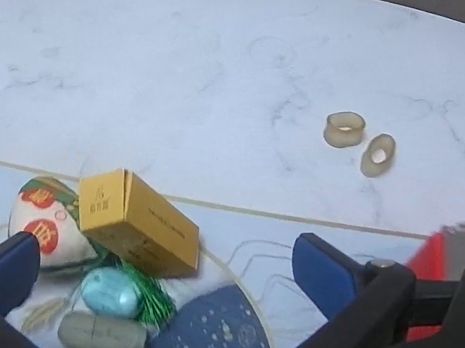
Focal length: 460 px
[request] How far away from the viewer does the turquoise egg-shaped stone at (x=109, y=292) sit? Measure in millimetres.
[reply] 251 mm.
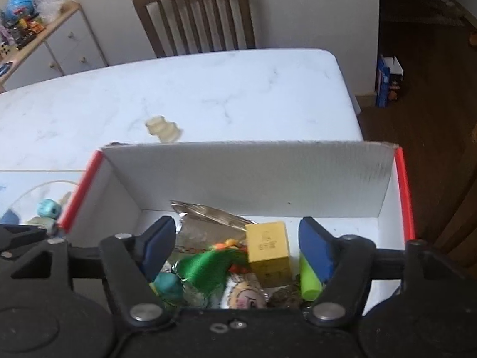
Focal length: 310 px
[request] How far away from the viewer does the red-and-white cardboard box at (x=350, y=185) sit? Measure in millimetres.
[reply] 267 mm.
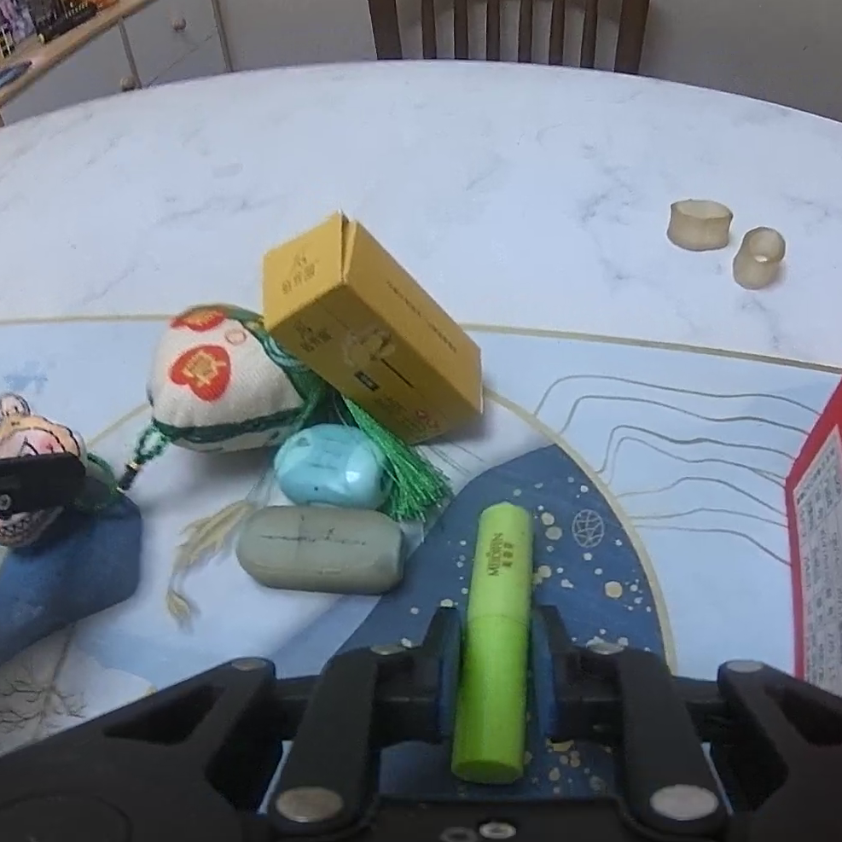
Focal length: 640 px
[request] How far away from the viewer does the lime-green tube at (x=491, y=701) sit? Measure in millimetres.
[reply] 129 mm.
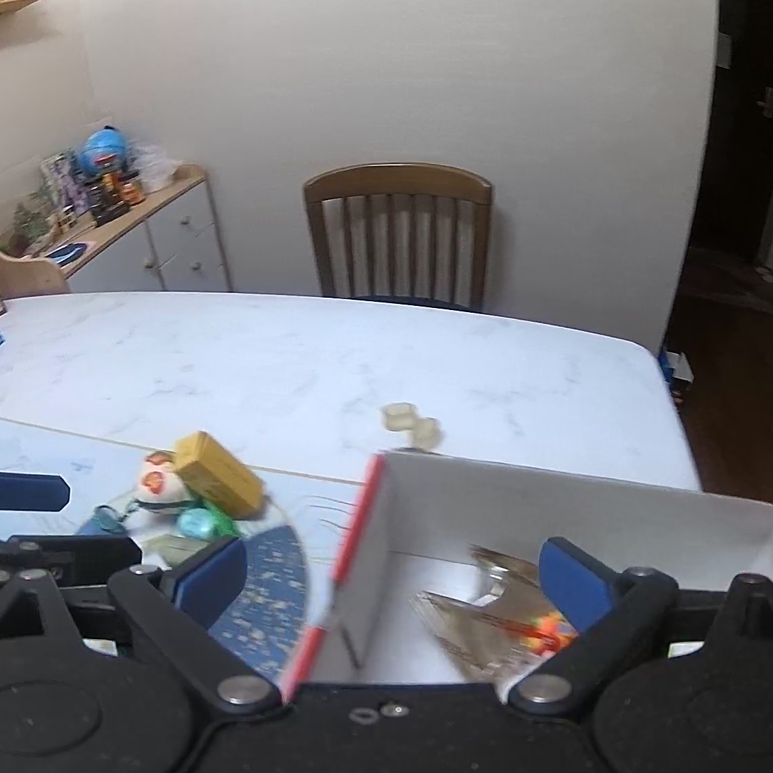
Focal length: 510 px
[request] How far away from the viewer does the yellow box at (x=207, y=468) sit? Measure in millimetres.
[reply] 371 mm.
